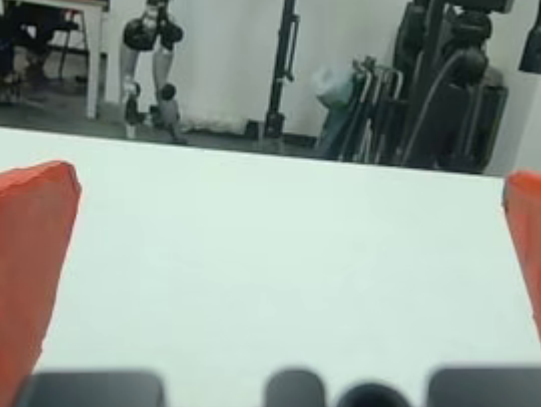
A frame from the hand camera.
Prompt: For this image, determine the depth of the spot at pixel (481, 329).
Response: 35.5 centimetres

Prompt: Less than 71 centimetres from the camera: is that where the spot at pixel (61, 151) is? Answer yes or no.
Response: Yes

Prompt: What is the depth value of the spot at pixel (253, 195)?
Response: 53.2 centimetres

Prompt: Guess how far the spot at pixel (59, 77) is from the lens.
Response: 373.5 centimetres

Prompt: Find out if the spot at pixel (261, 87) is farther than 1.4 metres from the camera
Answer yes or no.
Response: Yes

